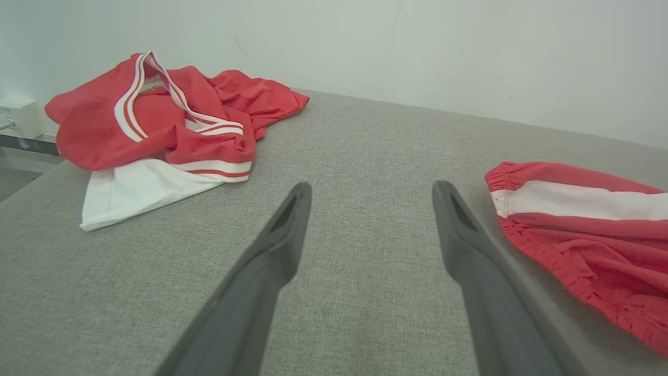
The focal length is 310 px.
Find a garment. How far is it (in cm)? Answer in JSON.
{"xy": [188, 146], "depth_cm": 24.6}
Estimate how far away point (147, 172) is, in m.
0.249
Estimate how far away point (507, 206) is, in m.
0.252
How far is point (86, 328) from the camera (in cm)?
17.1
